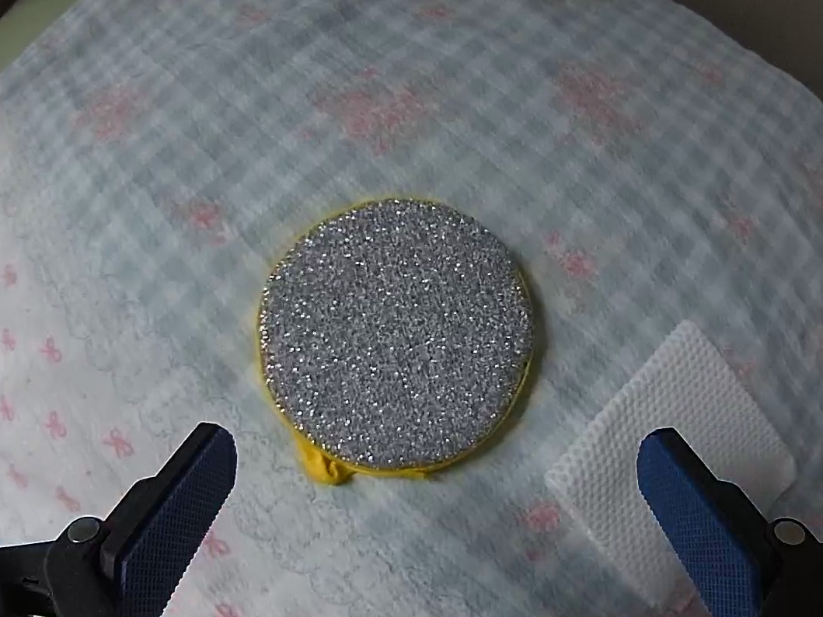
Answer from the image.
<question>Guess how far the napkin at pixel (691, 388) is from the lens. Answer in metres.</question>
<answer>approx. 0.182 metres</answer>
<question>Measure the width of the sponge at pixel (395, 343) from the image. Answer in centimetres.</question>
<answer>approx. 10.5 centimetres</answer>
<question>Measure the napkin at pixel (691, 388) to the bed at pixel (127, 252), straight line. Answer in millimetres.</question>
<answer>approx. 260 millimetres</answer>
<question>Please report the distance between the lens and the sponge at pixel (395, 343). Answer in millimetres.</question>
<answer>approx. 171 millimetres</answer>
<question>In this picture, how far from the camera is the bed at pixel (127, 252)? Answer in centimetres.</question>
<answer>approx. 19.0 centimetres</answer>
